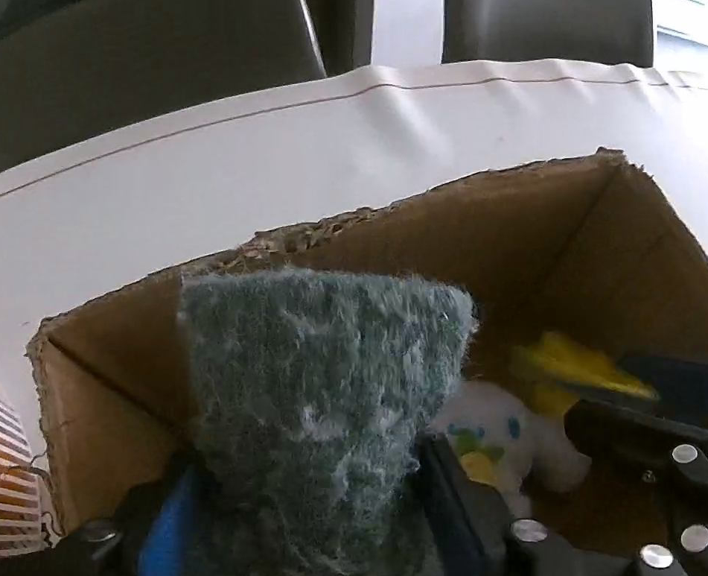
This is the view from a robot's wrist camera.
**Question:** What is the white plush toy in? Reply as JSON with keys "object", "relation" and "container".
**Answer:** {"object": "white plush toy", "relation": "in", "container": "cardboard box"}

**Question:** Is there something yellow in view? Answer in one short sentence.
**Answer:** Yes, there is something yellow in view.

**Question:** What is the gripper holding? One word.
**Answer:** Cloth

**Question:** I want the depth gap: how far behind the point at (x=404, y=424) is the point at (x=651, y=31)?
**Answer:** ~391 millimetres

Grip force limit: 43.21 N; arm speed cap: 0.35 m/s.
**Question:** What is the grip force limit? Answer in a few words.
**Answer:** 43.21 N

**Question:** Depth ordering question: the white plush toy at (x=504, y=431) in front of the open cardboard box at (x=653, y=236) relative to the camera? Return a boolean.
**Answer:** False

